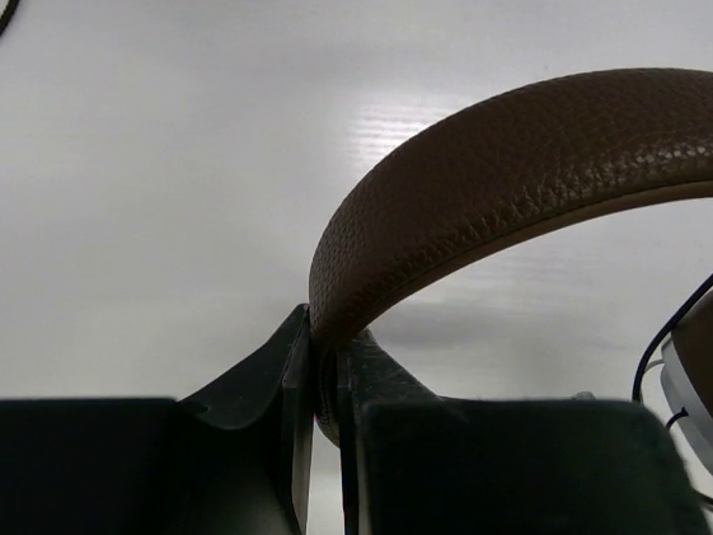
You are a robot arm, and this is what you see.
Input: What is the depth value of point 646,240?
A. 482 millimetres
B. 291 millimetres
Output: B
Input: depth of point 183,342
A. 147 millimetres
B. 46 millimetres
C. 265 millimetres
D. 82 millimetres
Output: C
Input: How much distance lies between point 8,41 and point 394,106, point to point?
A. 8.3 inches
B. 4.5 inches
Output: A
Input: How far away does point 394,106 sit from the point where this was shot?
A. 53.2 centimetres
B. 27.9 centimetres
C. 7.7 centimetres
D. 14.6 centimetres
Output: B
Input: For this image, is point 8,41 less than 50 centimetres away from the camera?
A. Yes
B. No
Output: A
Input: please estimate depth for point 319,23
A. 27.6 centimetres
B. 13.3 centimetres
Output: A
